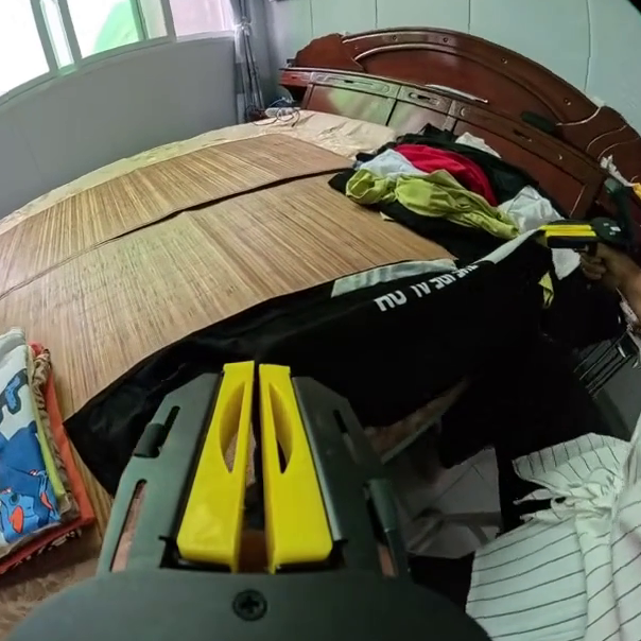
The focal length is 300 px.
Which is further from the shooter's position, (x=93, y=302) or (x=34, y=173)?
(x=34, y=173)

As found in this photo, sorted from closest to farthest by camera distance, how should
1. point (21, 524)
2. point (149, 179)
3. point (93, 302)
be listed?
point (21, 524) < point (93, 302) < point (149, 179)

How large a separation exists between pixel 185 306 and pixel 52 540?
479mm

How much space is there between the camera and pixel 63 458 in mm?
309

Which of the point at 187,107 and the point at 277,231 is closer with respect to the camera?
the point at 277,231

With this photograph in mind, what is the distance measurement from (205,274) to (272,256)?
0.529 ft

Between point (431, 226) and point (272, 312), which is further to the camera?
point (431, 226)

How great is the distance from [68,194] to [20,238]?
1.211 feet

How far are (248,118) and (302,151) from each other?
4.825 feet

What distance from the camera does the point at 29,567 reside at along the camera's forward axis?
16.4cm

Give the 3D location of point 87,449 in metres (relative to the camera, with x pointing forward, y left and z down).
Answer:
(0.337, 0.356, 0.192)

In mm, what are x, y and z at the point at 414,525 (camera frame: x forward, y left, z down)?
(782, -327, 610)

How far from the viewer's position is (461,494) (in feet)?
2.922

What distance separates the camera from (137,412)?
0.377 metres

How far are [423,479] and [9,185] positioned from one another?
3005mm

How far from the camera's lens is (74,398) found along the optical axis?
395mm

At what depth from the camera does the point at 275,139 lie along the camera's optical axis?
1464 mm

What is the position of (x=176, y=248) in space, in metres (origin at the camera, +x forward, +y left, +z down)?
(0.701, 0.356, -0.195)

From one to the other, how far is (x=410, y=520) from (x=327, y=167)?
1.306 metres

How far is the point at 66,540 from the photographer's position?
0.229 meters

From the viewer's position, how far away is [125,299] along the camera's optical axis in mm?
567

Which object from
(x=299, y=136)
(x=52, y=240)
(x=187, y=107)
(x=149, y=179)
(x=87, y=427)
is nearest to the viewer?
(x=87, y=427)

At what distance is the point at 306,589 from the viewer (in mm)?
42
